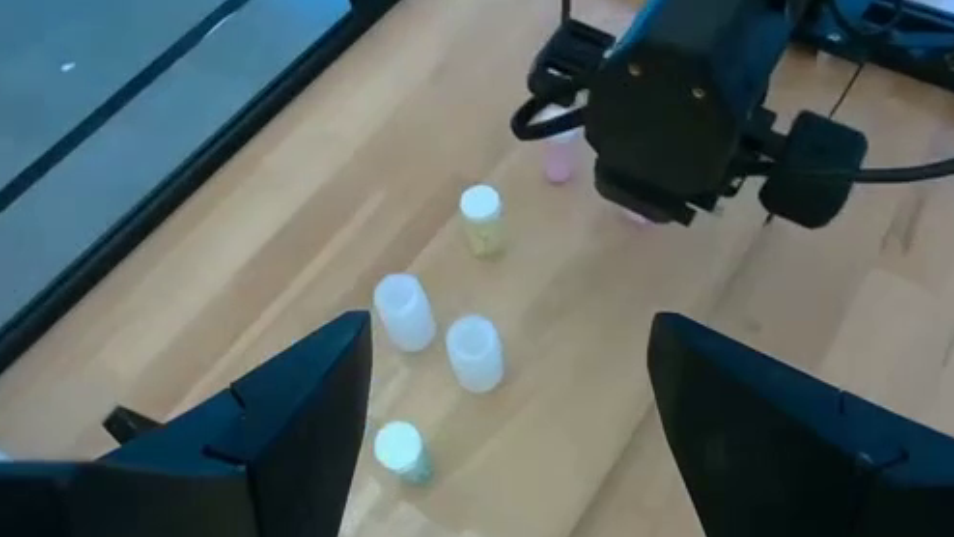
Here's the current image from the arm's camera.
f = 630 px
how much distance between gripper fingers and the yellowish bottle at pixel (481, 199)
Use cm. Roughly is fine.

32 centimetres

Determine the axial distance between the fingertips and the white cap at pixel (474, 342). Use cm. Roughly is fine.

24 centimetres

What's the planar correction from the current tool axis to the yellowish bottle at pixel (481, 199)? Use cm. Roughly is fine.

right by 1 centimetre; down by 6 centimetres

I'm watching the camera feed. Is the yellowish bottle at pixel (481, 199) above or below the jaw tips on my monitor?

above

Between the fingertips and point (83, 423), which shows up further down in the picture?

point (83, 423)

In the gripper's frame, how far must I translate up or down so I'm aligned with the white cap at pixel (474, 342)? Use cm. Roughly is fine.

down by 13 centimetres

